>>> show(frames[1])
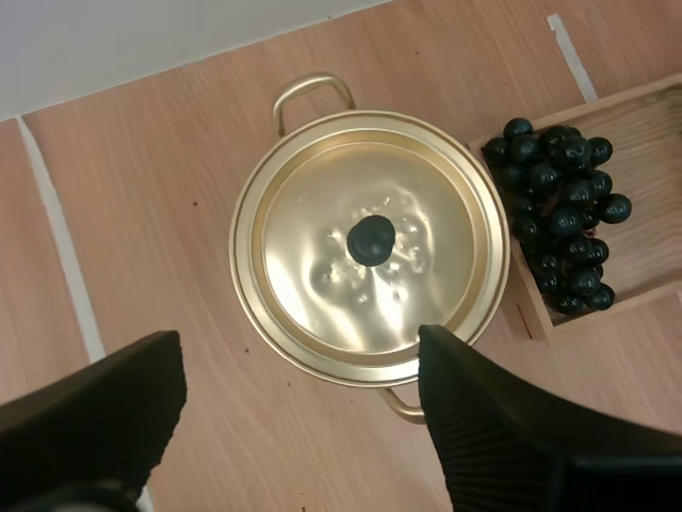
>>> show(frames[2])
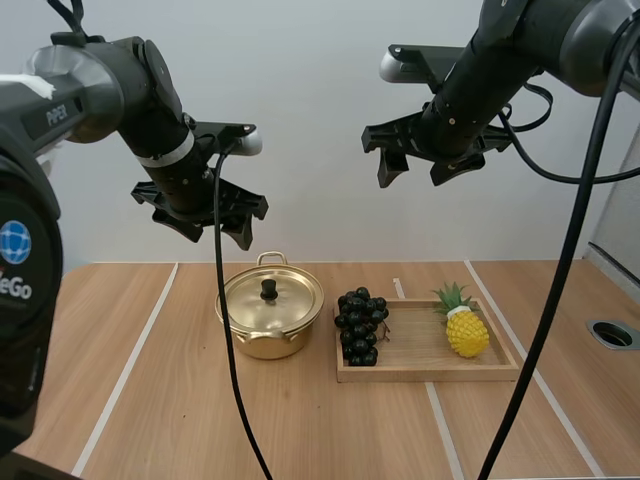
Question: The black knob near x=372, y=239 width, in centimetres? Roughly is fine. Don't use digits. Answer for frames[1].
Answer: three centimetres

